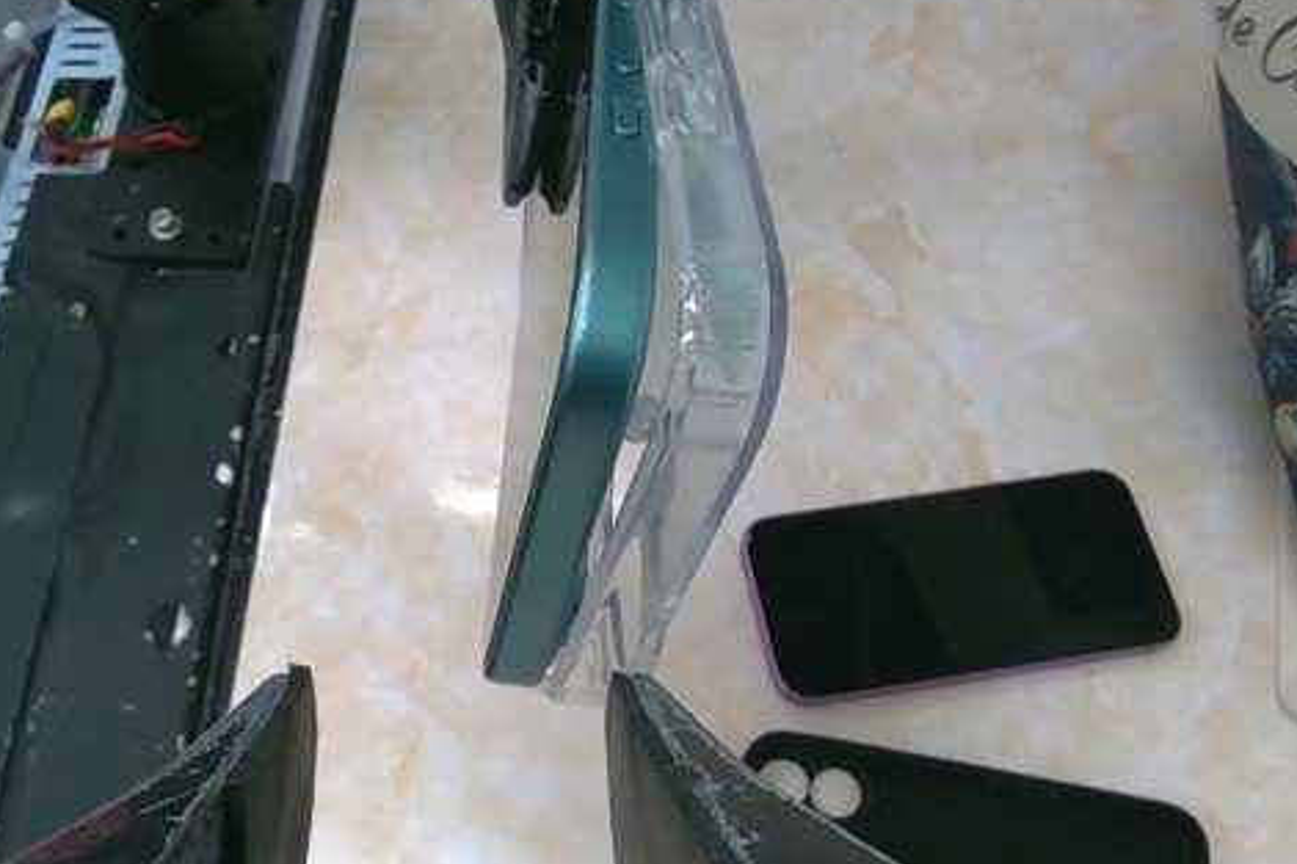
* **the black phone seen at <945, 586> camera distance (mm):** 426
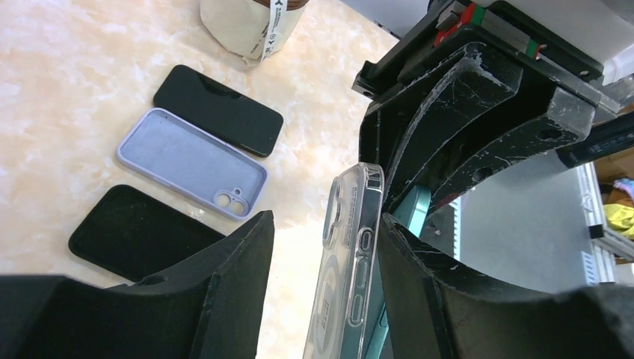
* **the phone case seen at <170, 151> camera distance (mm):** 353
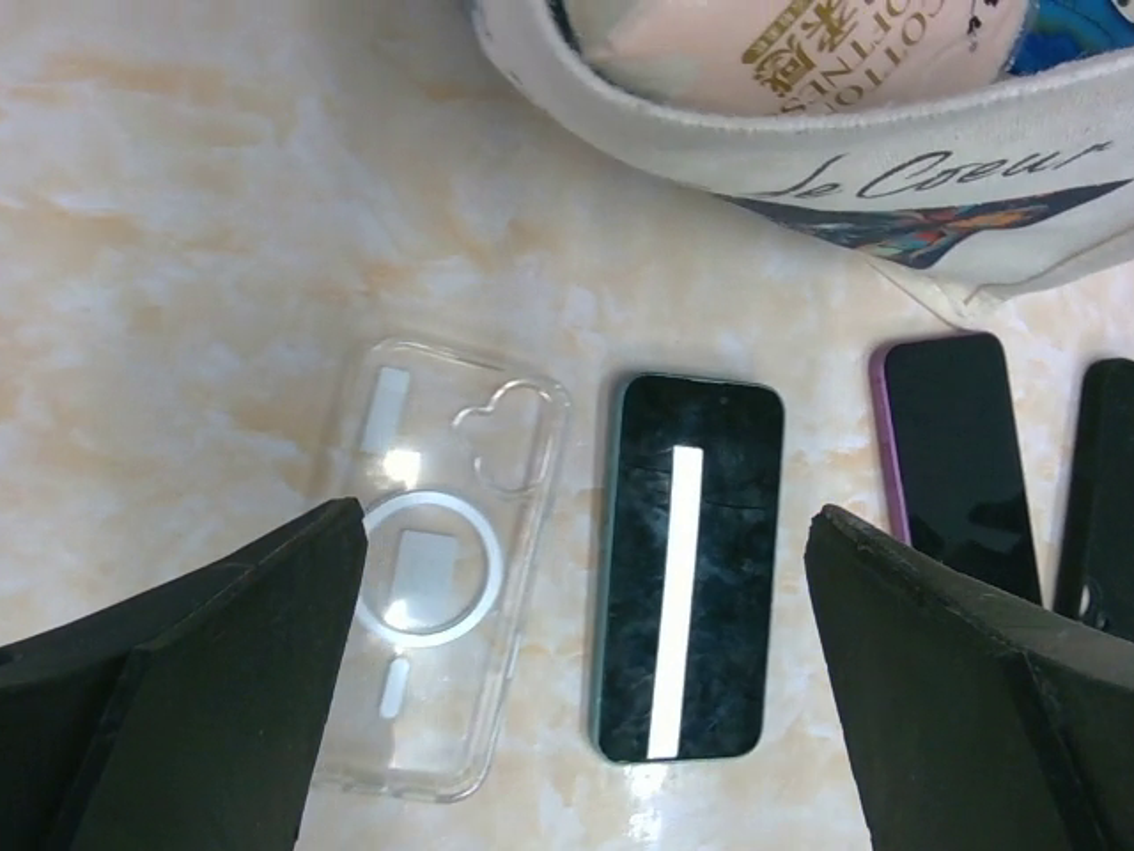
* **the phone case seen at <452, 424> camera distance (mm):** 274
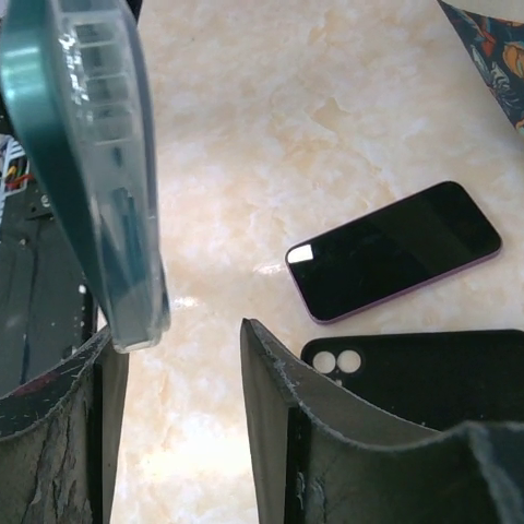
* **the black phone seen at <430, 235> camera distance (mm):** 354
